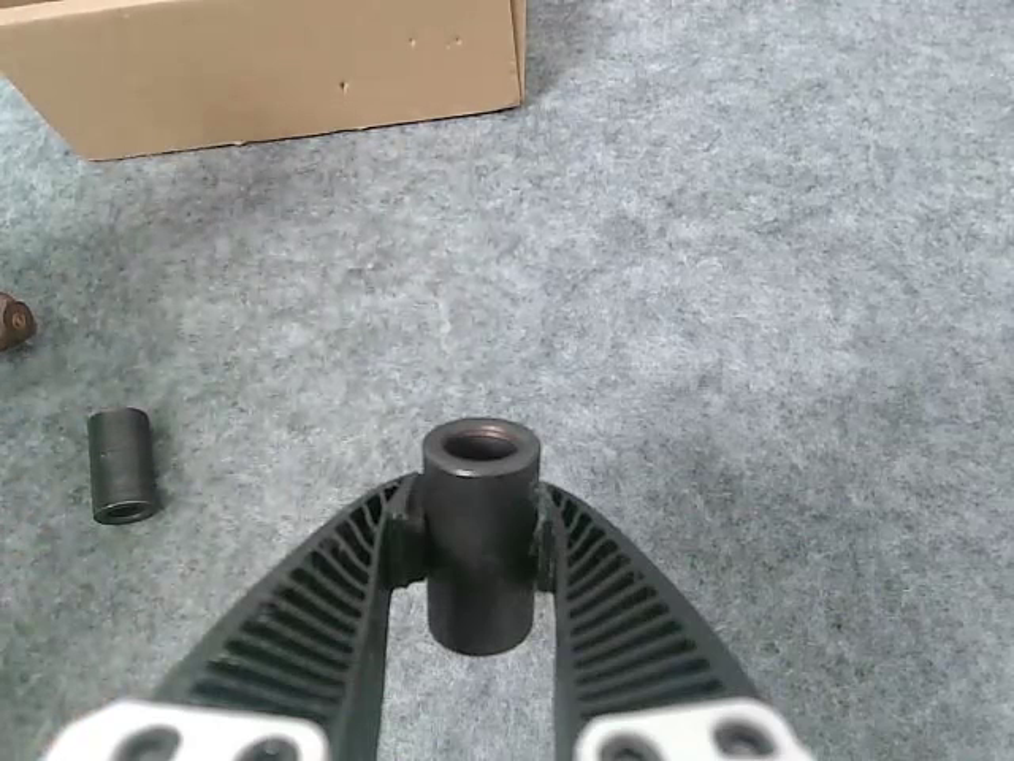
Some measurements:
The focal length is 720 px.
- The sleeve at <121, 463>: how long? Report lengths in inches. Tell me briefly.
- Probably 1.4 inches.
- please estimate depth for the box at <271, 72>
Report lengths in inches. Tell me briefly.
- Approximately 10.4 inches.
